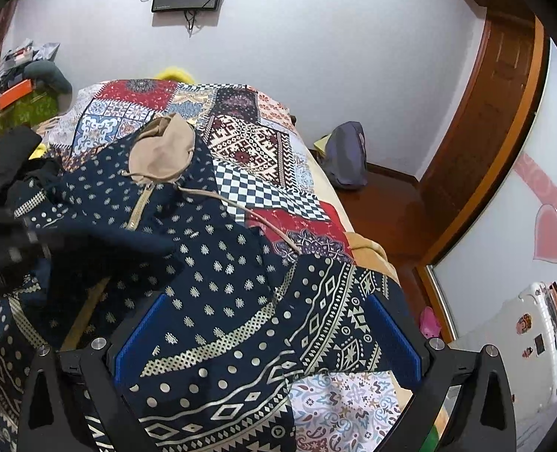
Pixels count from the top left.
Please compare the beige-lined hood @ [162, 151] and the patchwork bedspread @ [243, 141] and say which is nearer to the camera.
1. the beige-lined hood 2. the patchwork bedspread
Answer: 1
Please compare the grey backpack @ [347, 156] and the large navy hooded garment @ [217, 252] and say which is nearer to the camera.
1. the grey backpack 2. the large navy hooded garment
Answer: 2
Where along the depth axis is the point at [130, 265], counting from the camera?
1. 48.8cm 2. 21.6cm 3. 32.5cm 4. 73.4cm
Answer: 2
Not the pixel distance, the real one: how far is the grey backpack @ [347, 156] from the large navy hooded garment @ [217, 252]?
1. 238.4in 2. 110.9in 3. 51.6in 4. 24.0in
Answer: 3
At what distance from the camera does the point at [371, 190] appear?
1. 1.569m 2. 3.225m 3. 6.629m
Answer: 1
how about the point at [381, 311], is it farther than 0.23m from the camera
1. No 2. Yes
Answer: 1
